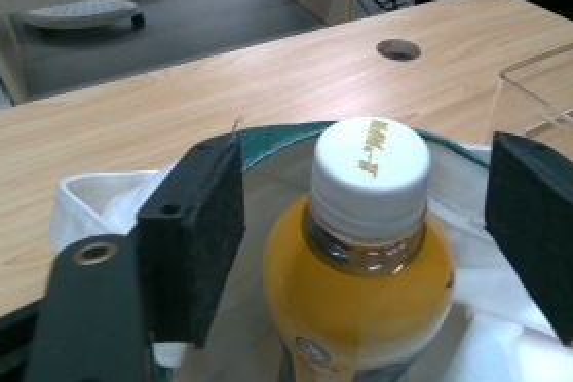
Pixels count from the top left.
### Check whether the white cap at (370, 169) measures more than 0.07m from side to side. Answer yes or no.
no

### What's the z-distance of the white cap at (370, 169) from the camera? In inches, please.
4.2in

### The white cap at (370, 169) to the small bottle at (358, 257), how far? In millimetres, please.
25mm

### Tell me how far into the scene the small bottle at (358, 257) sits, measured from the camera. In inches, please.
4.5in

